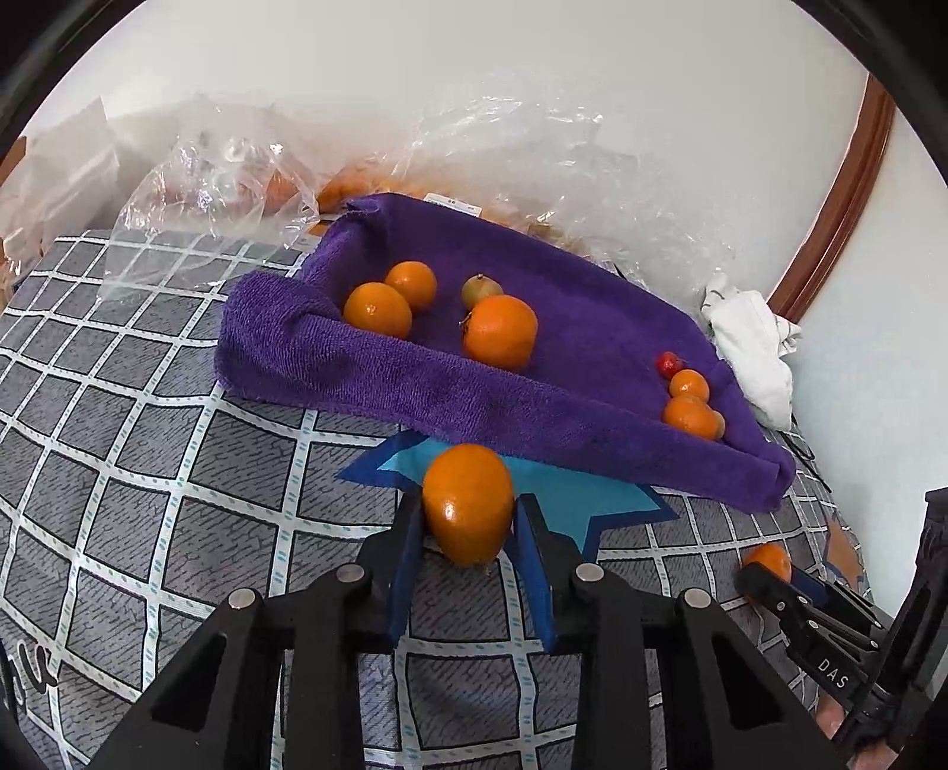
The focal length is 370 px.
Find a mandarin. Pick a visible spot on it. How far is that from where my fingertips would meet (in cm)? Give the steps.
Where the fingertips would meet: pixel (467, 505), depth ≈ 13.1 cm
Mandarin: pixel (468, 485), depth ≈ 11.0 cm
Forward = object depth − fingertip depth = 11.0 − 13.1 = -2.1 cm
Right of the fingertips ≈ 0.0 cm
Down from the fingertips ≈ -1.2 cm
Straight-line distance = √(forward² + right² + down²) = √((-2.1)² + 0.0² + (-1.2)²) = 2.4 cm
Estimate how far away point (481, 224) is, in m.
0.282
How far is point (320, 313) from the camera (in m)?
0.132
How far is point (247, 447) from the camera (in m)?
0.120
